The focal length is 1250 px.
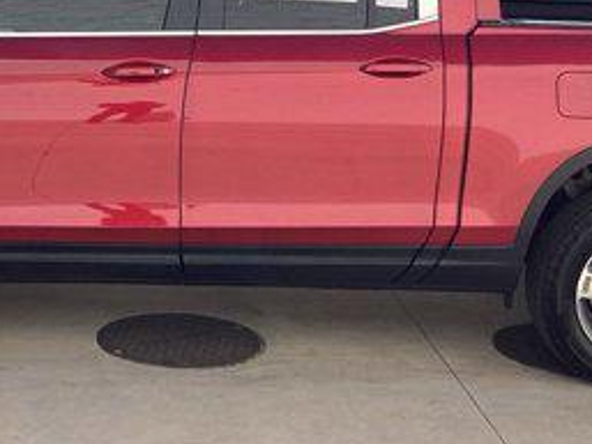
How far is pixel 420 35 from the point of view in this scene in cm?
460

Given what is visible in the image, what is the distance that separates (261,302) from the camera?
228 inches

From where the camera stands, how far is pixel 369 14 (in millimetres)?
4621

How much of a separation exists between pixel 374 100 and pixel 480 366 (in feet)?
4.17

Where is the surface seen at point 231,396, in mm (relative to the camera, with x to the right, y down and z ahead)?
(-241, 645, 4667)

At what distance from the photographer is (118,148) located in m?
4.55

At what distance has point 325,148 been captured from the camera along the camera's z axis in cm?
460

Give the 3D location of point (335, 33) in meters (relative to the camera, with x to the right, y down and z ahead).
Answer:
(0.14, -0.70, 4.59)

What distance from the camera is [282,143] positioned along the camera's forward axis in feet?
15.1

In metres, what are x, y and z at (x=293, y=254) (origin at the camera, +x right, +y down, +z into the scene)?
(-0.01, 0.12, 4.75)

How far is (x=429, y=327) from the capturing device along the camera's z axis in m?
5.61

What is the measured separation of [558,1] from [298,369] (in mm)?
2198

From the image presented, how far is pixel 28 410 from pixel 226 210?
3.34ft

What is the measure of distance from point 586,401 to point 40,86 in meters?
2.37

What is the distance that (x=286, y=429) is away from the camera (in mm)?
4426

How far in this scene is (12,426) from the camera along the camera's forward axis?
14.1 ft

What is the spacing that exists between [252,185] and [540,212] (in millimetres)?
1107

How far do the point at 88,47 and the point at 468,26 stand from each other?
140cm
